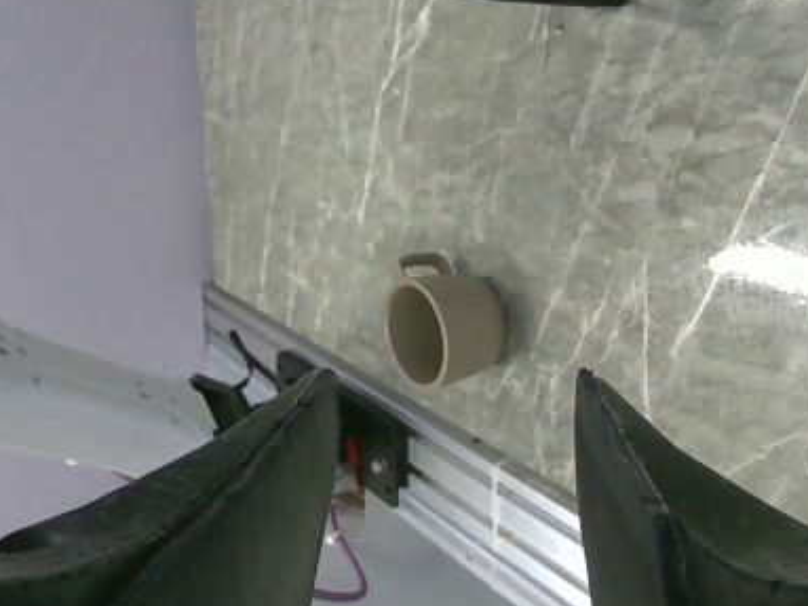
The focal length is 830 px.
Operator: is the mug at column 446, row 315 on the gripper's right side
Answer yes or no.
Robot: no
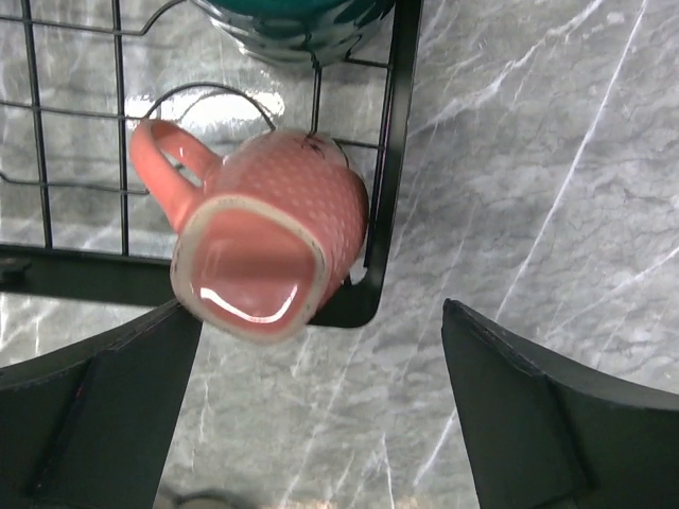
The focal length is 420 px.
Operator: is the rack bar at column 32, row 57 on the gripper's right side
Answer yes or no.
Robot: no
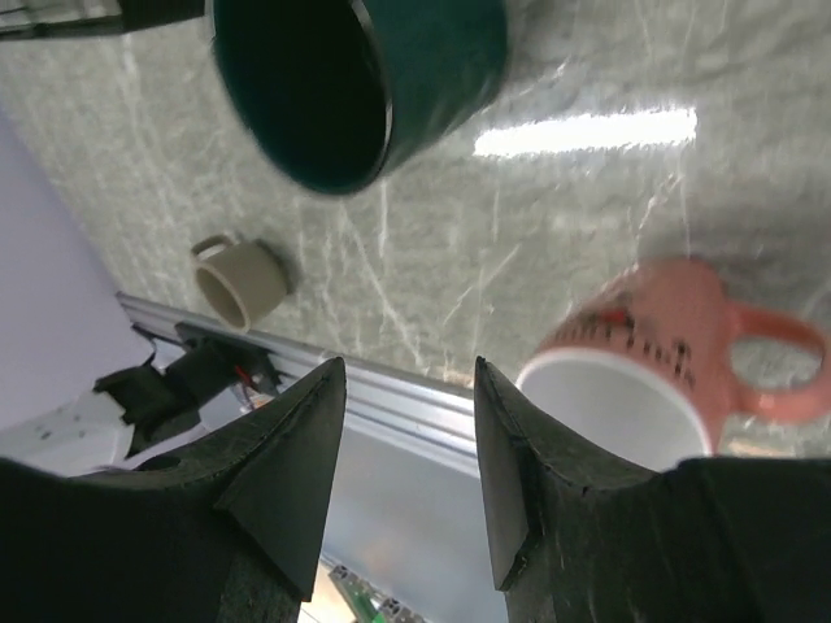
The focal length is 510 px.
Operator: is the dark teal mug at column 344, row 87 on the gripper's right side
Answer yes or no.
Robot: no
